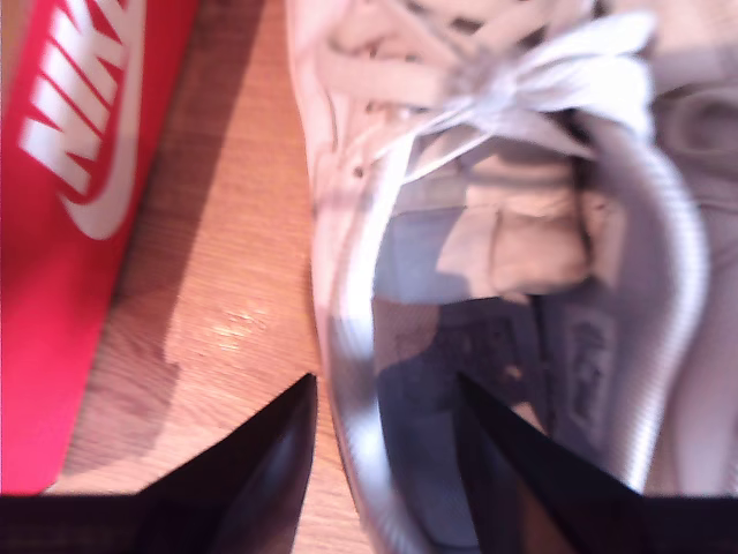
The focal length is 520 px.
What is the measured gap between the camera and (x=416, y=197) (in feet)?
0.53

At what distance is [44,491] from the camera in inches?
8.46

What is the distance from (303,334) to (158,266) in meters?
0.07

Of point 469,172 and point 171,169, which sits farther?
point 171,169

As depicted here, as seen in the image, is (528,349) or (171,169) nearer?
(528,349)

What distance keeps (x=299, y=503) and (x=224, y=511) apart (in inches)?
1.54

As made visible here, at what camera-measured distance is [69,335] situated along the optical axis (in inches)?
7.58

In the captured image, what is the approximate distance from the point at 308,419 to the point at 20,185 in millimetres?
109

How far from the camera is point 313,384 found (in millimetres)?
123

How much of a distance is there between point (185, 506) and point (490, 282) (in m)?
0.11

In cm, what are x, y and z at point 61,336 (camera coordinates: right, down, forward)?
(-11.2, 2.1, 18.8)

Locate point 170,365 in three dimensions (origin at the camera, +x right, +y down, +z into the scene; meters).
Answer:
(-0.085, 0.036, 0.217)

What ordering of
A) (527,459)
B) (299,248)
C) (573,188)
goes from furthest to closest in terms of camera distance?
(299,248)
(573,188)
(527,459)

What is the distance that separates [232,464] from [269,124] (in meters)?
0.15

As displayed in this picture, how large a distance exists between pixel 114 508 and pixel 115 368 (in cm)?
18.2

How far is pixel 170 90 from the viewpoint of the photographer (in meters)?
0.21

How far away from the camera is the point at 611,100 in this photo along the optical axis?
13.3 cm

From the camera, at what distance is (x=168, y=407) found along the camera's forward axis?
21.8 centimetres

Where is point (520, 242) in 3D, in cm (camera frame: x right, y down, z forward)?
(4.3, -1.0, 15.5)

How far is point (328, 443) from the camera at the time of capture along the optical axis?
21.2 cm

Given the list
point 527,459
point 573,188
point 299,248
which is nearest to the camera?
point 527,459

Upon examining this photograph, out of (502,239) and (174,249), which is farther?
(174,249)

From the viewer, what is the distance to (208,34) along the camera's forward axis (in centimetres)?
20.9
